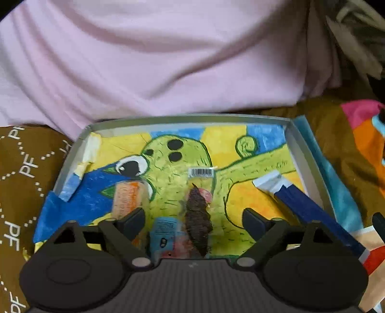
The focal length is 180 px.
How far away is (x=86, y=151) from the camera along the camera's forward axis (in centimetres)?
25.4

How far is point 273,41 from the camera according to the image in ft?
0.867

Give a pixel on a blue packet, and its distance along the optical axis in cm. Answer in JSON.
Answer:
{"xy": [310, 209], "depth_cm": 16.3}

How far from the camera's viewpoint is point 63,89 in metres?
0.217

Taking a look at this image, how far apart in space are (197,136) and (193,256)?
176 mm

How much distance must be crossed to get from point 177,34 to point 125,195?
0.242 m

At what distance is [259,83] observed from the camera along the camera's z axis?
283mm

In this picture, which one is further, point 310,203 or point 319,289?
point 310,203

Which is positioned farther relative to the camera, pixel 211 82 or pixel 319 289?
pixel 211 82

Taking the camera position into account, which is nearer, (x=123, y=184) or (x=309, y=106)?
(x=123, y=184)

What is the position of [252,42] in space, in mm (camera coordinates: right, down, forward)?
(108, -229, 256)

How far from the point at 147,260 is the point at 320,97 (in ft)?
1.288

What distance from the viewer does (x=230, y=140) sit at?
0.263 meters

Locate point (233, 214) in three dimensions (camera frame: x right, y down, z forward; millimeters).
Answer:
(46, 54, 198)

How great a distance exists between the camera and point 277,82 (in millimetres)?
286

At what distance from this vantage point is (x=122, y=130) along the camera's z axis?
0.911ft

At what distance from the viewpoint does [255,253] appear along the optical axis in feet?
0.213

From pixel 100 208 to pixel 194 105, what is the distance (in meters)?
0.210

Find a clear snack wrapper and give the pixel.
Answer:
[198,212]
